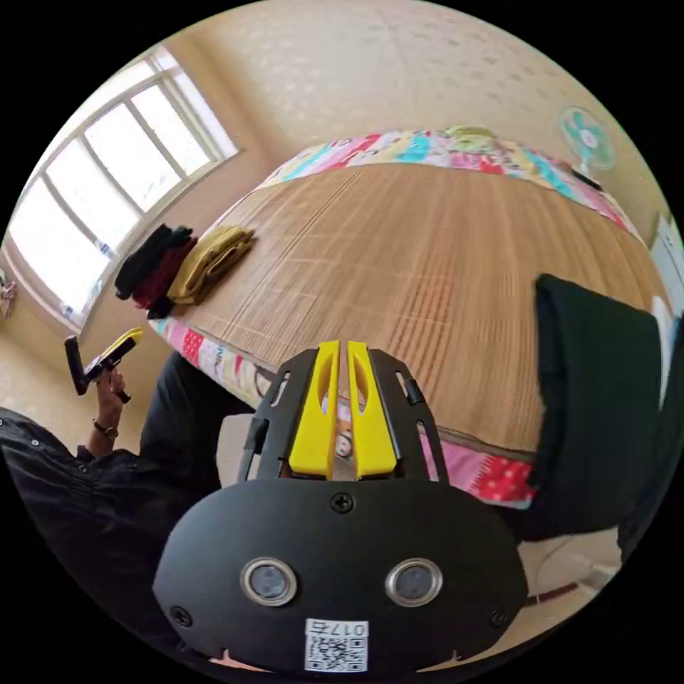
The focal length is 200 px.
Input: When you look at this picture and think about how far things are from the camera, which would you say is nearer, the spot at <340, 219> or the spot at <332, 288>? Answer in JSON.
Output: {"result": "spot at <332, 288>"}
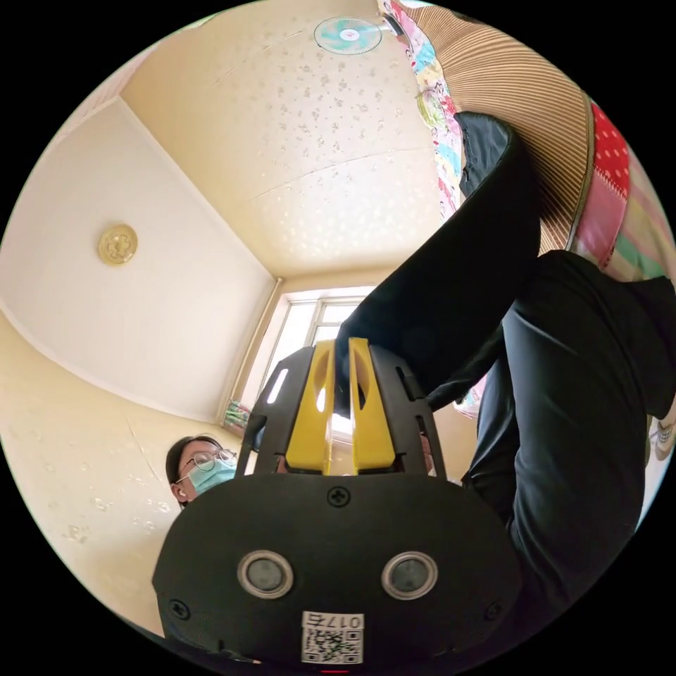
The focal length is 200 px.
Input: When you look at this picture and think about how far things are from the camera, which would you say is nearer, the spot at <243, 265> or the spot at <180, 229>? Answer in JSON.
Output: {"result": "spot at <180, 229>"}
